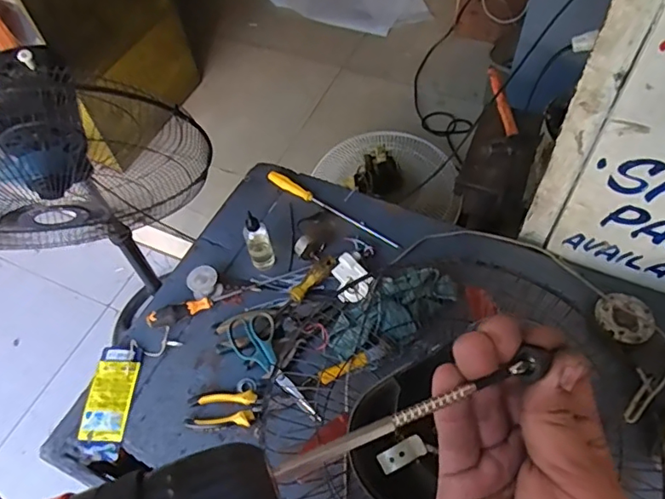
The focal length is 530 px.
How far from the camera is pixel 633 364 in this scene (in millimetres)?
724

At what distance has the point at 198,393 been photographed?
2.723 ft

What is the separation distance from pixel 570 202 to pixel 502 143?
304 mm

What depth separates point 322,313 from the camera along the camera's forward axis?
885 mm

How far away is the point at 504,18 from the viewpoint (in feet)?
6.17

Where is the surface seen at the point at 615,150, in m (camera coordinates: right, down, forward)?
(0.387, -0.136, 0.727)

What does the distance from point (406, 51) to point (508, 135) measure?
1.02 metres

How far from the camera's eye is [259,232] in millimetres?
885

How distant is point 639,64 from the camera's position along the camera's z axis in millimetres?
625

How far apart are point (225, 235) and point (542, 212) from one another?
57.5cm

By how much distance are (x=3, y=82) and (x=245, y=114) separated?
1.09m

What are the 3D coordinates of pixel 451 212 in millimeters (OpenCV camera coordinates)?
(336, -104, 1497)

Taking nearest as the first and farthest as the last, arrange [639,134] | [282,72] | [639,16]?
[639,16], [639,134], [282,72]

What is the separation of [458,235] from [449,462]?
0.76 metres

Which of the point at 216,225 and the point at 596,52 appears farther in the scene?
the point at 216,225

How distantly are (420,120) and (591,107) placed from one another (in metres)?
1.19

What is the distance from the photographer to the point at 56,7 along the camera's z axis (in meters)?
1.36

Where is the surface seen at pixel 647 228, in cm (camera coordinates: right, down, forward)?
(48.4, -3.2, 81.4)

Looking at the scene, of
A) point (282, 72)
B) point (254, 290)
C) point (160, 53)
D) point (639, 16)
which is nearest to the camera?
point (639, 16)

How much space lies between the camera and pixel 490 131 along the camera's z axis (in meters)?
1.14

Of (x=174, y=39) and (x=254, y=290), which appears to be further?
(x=174, y=39)

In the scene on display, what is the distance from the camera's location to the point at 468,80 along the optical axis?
175.5 centimetres

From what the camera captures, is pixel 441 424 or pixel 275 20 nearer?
pixel 441 424
